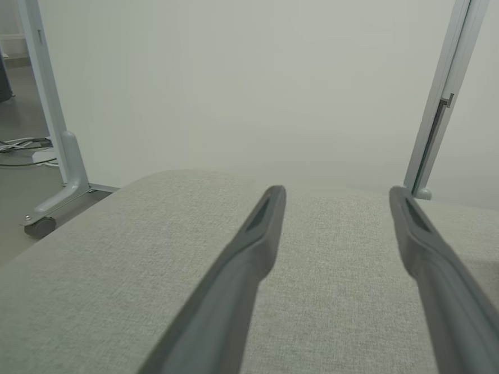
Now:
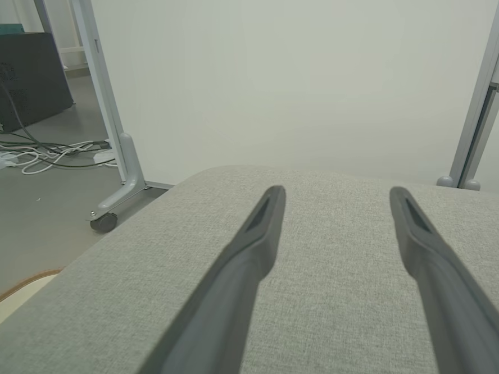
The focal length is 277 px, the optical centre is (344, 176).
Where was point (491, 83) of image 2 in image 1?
[441, 99]
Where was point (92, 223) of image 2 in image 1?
[26, 228]
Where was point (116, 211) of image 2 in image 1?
[54, 216]
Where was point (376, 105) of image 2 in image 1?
[335, 114]
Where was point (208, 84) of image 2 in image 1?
[161, 84]
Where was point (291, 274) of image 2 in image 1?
hidden
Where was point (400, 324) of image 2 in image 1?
[335, 328]
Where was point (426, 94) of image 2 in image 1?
[382, 106]
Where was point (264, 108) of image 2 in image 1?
[222, 111]
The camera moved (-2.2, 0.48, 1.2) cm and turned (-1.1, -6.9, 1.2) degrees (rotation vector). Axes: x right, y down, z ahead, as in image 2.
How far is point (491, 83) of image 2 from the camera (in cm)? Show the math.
Same point in image 1: (441, 99)
Lens distortion: small
With the camera's turn undone = (441, 99) rotated by (1.1, 6.9, -1.2) degrees = (479, 87)
Shift in x = 479 - 491 = -12 px
Pixels from centre = 479 - 344 = 135 px
Depth = (focal length * move right - pixels from centre * move ahead) / shift = (277 * (-2.2) - 135 * 1.2) / (-12) = (-609.4 - 162) / (-12) = -771.4 / (-12) = 64.3 cm
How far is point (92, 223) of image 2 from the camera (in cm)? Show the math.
Same point in image 1: (26, 228)
Lens distortion: too large to triangulate
Depth by eye ~ 82.0 cm
